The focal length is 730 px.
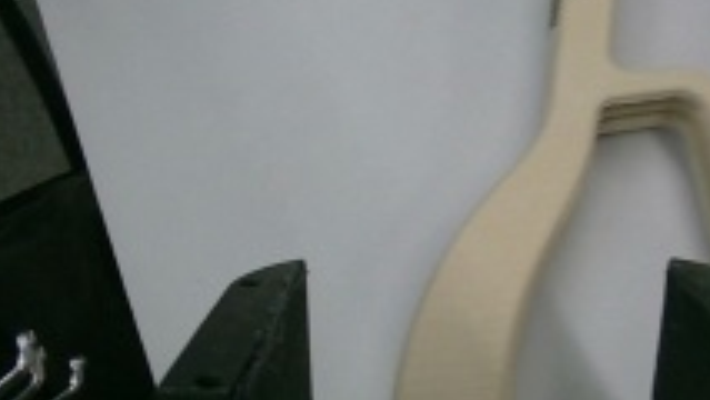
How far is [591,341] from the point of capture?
0.424ft

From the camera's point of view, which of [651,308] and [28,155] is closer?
[651,308]

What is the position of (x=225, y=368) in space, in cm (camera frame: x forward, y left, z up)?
(7.2, 1.3, -1.7)

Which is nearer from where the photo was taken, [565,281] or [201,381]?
[201,381]

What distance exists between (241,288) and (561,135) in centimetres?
8.1

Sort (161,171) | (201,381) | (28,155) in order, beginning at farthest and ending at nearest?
(28,155) > (161,171) > (201,381)

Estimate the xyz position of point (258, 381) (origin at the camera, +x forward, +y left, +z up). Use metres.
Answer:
(0.074, 0.010, -0.019)

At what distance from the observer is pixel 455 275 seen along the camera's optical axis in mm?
136

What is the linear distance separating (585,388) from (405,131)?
0.07 meters

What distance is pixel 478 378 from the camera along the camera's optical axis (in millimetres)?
127

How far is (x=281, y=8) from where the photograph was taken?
189 mm

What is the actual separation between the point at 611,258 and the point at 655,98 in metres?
0.04

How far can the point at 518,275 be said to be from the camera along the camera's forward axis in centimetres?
13.2

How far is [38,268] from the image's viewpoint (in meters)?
0.30

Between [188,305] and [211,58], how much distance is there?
0.214 ft

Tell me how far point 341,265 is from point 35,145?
0.93 meters

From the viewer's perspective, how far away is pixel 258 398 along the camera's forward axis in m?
0.07

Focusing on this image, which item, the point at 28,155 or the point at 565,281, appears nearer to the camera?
the point at 565,281

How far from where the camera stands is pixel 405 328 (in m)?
0.14

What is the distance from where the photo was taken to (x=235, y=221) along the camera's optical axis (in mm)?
159

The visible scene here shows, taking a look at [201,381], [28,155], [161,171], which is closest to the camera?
[201,381]

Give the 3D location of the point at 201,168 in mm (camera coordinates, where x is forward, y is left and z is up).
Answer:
(168, 34, 7)
